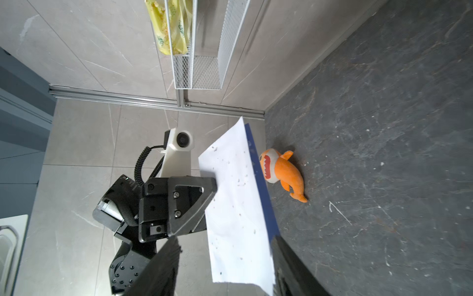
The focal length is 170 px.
**Question:** In the wrist view, how should the gripper be shifted to sit in line with the blue strip at (258,179)?
A. 23 millimetres to the left, 8 millimetres up B. 23 millimetres to the right, 8 millimetres up
**Answer:** B

**Question:** How far ahead, along the approach direction, is the blue strip at (258,179) from the gripper fingers?
A. 46 millimetres B. 6 millimetres C. 23 millimetres D. 11 millimetres
**Answer:** A

